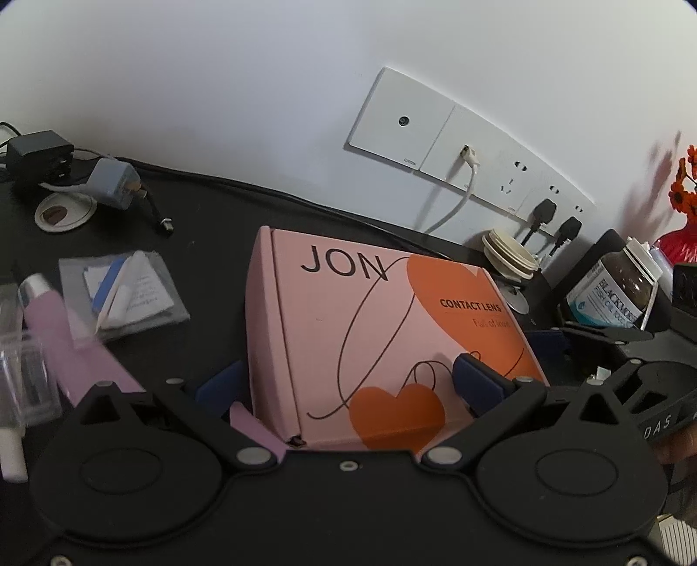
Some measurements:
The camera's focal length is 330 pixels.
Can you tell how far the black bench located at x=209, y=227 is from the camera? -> Roughly 240mm.
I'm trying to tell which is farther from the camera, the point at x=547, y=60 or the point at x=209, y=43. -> The point at x=547, y=60.
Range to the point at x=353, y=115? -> Roughly 287mm.
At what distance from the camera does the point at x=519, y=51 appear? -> Roughly 249mm.
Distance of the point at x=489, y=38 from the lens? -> Roughly 239mm.
